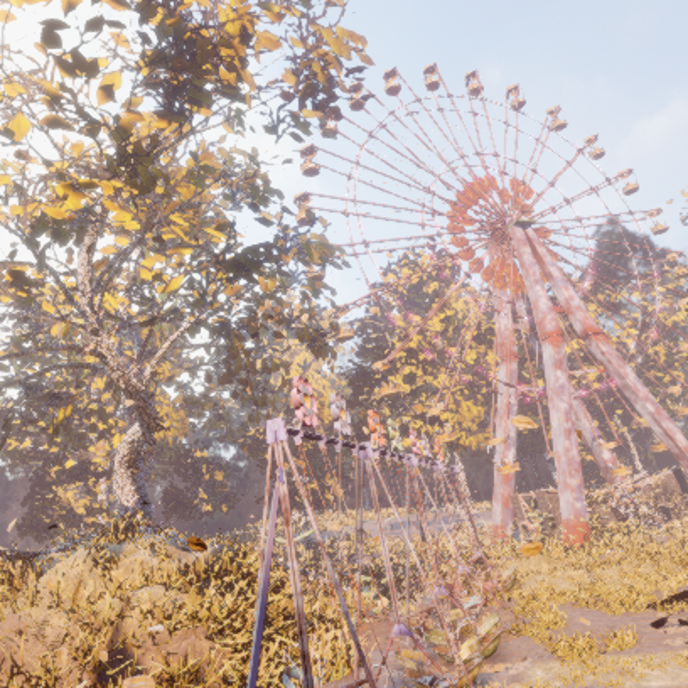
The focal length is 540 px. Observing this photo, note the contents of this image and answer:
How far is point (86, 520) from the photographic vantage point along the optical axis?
5074 centimetres

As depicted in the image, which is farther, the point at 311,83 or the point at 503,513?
the point at 503,513

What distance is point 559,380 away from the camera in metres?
44.7

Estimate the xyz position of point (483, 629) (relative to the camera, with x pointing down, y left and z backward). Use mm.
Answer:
(8282, -3984, -17622)

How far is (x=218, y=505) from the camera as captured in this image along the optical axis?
2329 inches

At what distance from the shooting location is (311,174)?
158ft

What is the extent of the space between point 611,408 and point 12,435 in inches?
2748

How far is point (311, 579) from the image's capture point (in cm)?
2665

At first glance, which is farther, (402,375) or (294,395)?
(402,375)

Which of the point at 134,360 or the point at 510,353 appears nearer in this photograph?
the point at 134,360

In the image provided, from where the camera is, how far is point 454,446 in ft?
174

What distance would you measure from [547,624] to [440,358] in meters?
37.8

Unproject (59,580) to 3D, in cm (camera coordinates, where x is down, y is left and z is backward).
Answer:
(786, 964, -1847)

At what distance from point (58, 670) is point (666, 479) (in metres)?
46.5

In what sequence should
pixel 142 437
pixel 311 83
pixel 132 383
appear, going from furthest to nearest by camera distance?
pixel 142 437
pixel 132 383
pixel 311 83

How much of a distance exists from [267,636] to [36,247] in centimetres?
1427

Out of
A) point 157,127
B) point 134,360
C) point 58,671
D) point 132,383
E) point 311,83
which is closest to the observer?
point 58,671

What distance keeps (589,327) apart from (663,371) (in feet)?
116

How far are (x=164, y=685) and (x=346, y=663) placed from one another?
18.9 feet

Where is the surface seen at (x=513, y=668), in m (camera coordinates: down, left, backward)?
(8.87, -4.59, -16.81)

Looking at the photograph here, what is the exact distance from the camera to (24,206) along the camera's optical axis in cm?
1490

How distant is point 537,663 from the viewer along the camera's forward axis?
16892 millimetres

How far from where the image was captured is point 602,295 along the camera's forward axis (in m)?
79.3
